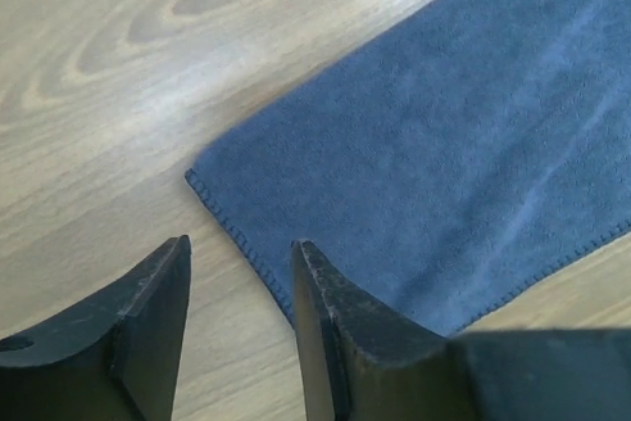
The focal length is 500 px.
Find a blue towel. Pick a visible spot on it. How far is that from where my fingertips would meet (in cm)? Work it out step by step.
Where the fingertips would meet: at (239, 248), depth ≈ 14.9 cm
Blue towel: at (481, 146), depth ≈ 22.9 cm
Forward = object depth - fingertip depth = 22.9 - 14.9 = 8.0 cm
Right of the fingertips ≈ 10.8 cm
Down from the fingertips ≈ -3.7 cm
Straight-line distance = sqrt(forward^2 + right^2 + down^2) = sqrt(8.0^2 + 10.8^2 + (-3.7)^2) = 13.9 cm
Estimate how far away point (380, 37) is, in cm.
22.2
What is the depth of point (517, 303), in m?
0.246
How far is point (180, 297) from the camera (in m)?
0.131
